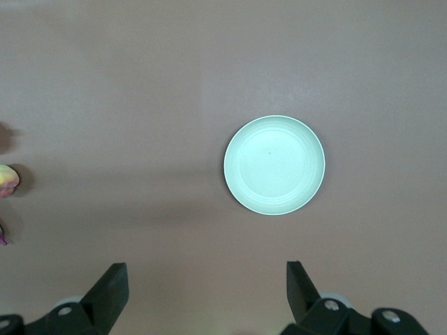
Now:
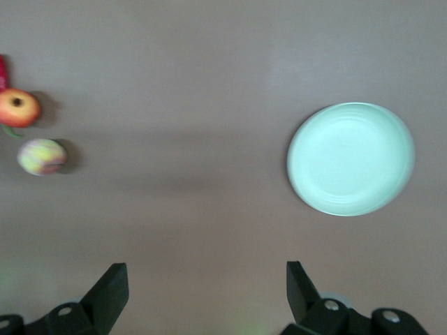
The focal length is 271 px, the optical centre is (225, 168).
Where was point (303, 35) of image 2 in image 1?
[226, 63]
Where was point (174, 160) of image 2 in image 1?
[124, 176]
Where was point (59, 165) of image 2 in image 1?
[12, 188]
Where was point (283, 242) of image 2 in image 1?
[229, 245]
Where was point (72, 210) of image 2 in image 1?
[27, 233]
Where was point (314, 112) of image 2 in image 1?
[242, 126]
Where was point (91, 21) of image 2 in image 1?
[42, 58]
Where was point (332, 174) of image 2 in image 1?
[263, 179]
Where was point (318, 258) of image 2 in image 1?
[262, 257]
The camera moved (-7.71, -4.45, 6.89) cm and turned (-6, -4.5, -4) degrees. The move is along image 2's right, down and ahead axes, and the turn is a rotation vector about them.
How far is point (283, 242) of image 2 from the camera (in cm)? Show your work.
Match in image 1: (229, 245)
Lens distortion: small
Without the rotation = (229, 245) rotated by (6, 4.5, 4) degrees = (246, 216)
Shift in x = 246 - 283 = -37 px
Pixels from centre = 246 - 225 = 21 px
Depth = (focal length × move right - pixels from centre × move ahead) / shift = (271 × (-7.71) - 21 × 6.89) / (-37) = (-2089.41 - 144.69) / (-37) = -2234.1 / (-37) = 60.4 cm
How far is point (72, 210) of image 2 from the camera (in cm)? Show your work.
Match in image 1: (27, 233)
Lens distortion: small
Without the rotation = (27, 233) rotated by (6, 4.5, 4) degrees = (58, 189)
Shift in y = 189 - 210 = -21 px
Pixels from centre = 189 - 168 = 21 px
Depth = (focal length × move down - pixels from centre × move ahead) / shift = (271 × (-4.45) - 21 × 6.89) / (-21) = (-1205.95 - 144.69) / (-21) = -1350.64 / (-21) = 64.3 cm
